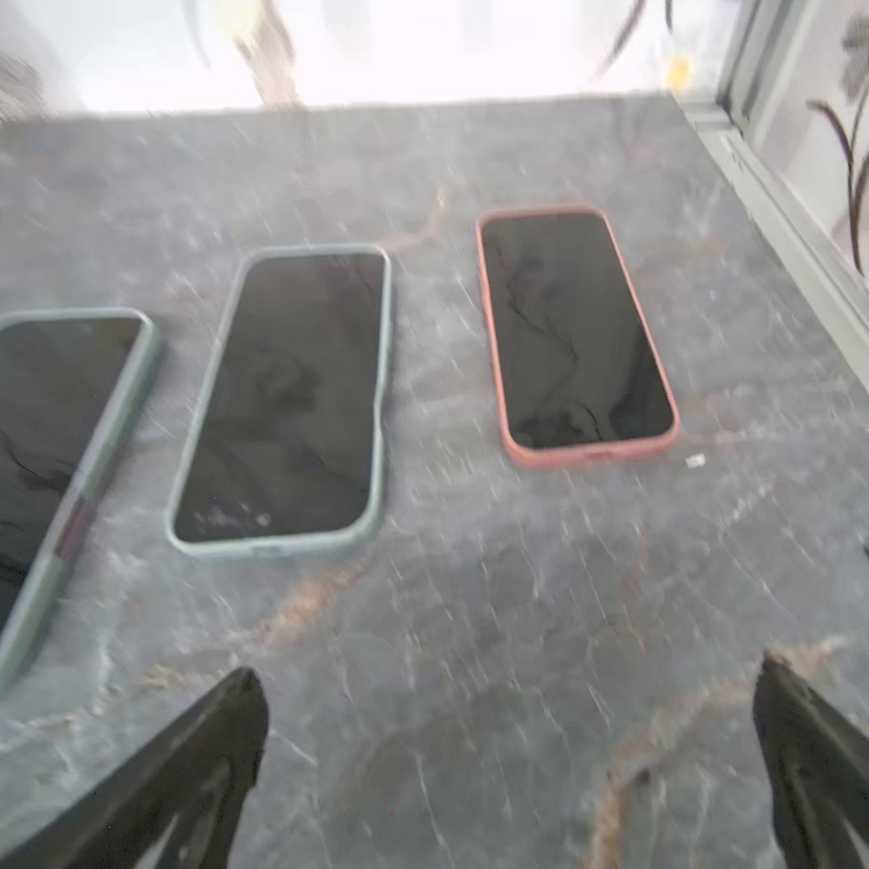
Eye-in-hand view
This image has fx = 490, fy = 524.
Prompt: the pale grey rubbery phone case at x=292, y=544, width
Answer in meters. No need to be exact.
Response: Around 0.08 meters

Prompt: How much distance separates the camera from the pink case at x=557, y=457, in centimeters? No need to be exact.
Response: Around 20 centimeters

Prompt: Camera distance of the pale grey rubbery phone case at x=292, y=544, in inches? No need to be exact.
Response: Around 7 inches

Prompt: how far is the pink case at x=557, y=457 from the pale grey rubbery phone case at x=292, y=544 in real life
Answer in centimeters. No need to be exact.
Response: Around 10 centimeters

